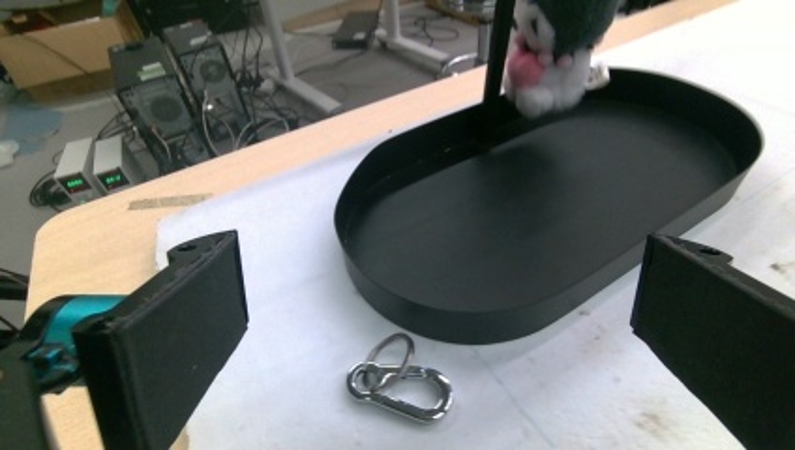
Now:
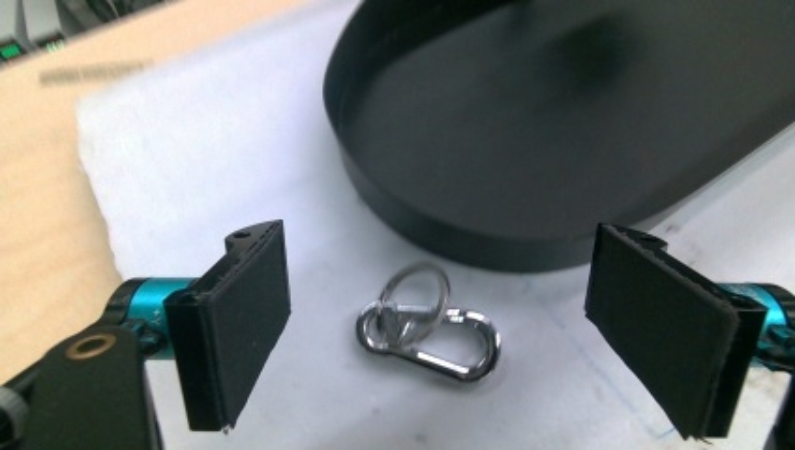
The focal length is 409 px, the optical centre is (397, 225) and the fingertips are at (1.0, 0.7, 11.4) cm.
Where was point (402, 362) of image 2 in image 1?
[380, 407]
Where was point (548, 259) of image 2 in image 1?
[487, 330]
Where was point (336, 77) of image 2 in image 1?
[344, 207]
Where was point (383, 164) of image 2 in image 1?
[375, 266]
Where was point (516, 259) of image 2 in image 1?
[467, 330]
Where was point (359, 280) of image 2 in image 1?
[352, 348]
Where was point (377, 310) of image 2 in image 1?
[363, 367]
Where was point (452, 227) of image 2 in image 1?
[415, 304]
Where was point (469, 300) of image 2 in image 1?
[432, 363]
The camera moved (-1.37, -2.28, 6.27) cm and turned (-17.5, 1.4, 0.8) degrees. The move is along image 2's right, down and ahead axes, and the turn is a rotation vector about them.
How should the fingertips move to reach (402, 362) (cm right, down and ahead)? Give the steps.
In image 1: (380, 407)
Lens distortion: small
Without the rotation = (380, 407) rotated by (17.5, -1.4, -0.8) degrees = (373, 272)
Parallax in y = 272 - 362 = -90 px
Pixels from centre = 272 - 225 = 47 px
Depth = (focal length * move down - pixels from centre * move ahead) / parallax = (409 * (-2.28) - 47 * 6.27) / (-90) = (-932.52 - 294.69) / (-90) = -1227.21 / (-90) = 13.6 cm
Right of the camera = (x - centre x) * depth / focal length = (402 - 397) * 13.6 / 409 = 0.2 cm
Down from the camera = (y - centre y) * depth / focal length = (362 - 225) * 13.6 / 409 = 4.6 cm
Offset = (right, down, depth) - fingertips = (0.2, 4.6, 13.6) - (1.0, 0.7, 11.4) = (-0.8, 3.9, 2.2) cm
Would the fingertips close on that exact spot? no
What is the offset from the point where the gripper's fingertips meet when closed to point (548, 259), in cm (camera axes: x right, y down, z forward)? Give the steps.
In image 1: (487, 330)
Lens distortion: small
Without the rotation = (487, 330) rotated by (17.5, -1.4, -0.8) degrees = (475, 201)
Parallax in x = 475 - 548 = -73 px
Pixels from centre = 475 - 397 = 78 px
Depth = (focal length * move right - pixels from centre * move ahead) / parallax = (409 * (-1.37) - 78 * 6.27) / (-73) = (-560.33 - 489.06) / (-73) = -1049.39 / (-73) = 14.4 cm
Right of the camera = (x - centre x) * depth / focal length = (548 - 397) * 14.4 / 409 = 5.3 cm
Down from the camera = (y - centre y) * depth / focal length = (259 - 225) * 14.4 / 409 = 1.2 cm
Offset = (right, down, depth) - fingertips = (5.3, 1.2, 14.4) - (1.0, 0.7, 11.4) = (4.3, 0.5, 3.0) cm
Would the fingertips close on that exact spot? no
